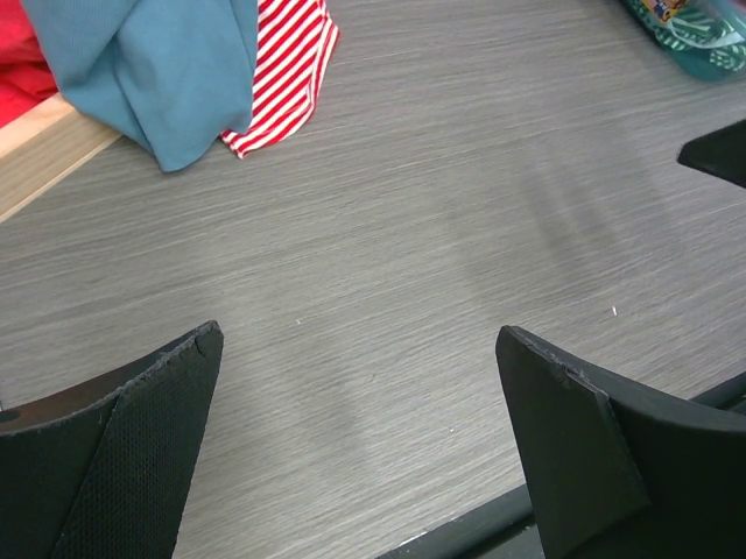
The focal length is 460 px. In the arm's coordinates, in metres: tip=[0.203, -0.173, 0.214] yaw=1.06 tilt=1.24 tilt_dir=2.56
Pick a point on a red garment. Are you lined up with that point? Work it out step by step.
Red garment: pixel (27, 82)
Where the gripper would land if lowered vertically: (306, 401)
Offset right in the image ≈ -0.204 m
Offset up in the image ≈ 0.200 m
Image right, in the arm's axes = (cos(yaw), sin(yaw)) = (cos(1.06), sin(1.06)) = (0.489, 0.872)
Image up, in the arm's axes = (-sin(yaw), cos(yaw)) = (-0.872, 0.489)
Move = offset right * image right + offset up * image up = -0.204 * (0.489, 0.872) + 0.200 * (-0.872, 0.489) = (-0.274, -0.080) m
Goal = tip + move = (0.203, -0.173) + (-0.274, -0.080) = (-0.071, -0.253) m
Distance to move = sqrt((-0.274)^2 + (-0.080)^2) = 0.285 m
Lined up (within 0.02 m)? 0.285 >= 0.02, so no
